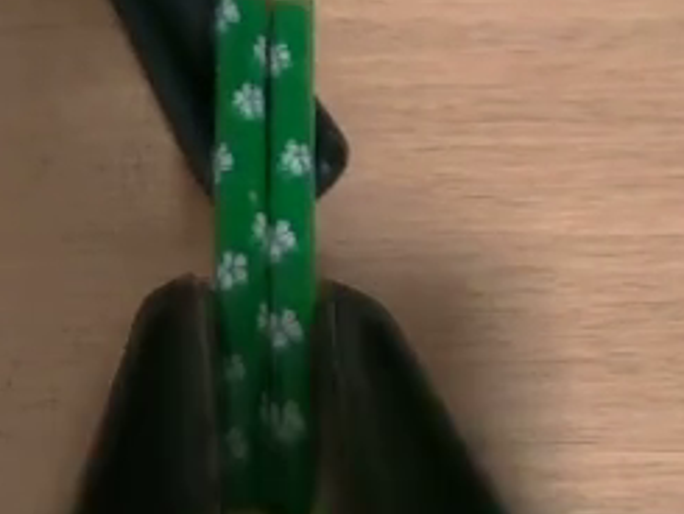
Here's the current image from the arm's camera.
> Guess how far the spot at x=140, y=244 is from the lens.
6.2 inches
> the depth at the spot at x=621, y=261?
6.9 inches
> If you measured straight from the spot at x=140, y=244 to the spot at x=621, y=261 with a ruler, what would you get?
3.4 inches
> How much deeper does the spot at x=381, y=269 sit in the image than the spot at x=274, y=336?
1.1 inches
